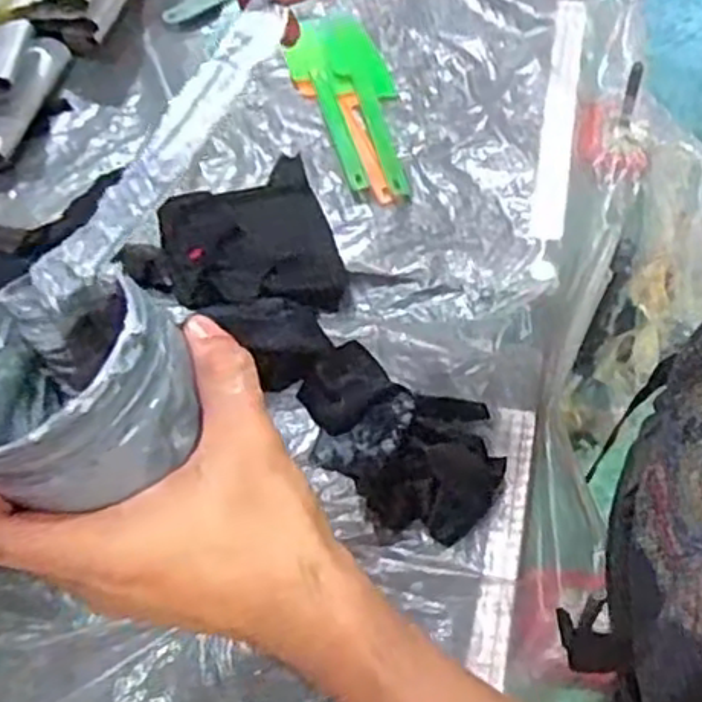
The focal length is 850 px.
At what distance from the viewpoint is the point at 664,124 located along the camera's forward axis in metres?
0.83

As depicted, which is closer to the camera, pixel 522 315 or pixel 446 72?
pixel 522 315

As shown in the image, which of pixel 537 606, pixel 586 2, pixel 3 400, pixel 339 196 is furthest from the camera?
pixel 586 2

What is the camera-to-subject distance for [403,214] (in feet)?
2.57

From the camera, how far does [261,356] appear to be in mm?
677

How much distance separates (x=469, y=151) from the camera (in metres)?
0.82

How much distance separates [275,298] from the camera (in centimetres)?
73.0

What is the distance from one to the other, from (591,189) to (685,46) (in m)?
1.61

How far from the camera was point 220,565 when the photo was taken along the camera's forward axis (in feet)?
1.05

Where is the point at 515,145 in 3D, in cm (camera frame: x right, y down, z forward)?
(16.0, -19.5, 81.5)

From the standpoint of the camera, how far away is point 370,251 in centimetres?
76.1

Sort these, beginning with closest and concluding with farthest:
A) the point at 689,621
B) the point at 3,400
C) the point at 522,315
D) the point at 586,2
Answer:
the point at 689,621 → the point at 3,400 → the point at 522,315 → the point at 586,2

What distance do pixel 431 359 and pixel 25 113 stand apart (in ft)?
1.58

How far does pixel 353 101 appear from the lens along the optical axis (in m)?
0.87

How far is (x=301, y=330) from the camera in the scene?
27.40 inches

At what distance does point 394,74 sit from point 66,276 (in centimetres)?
63.2

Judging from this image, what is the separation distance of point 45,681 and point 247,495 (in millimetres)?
349

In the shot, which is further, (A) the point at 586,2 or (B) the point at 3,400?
(A) the point at 586,2

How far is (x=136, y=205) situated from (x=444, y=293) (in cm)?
42.5

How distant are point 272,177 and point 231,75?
0.46 m

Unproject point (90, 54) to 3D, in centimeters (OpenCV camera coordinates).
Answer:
(-25.4, -29.5, 93.0)

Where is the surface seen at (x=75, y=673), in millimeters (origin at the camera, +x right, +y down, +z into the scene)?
(-181, 217, 584)

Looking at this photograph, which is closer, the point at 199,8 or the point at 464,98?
the point at 464,98
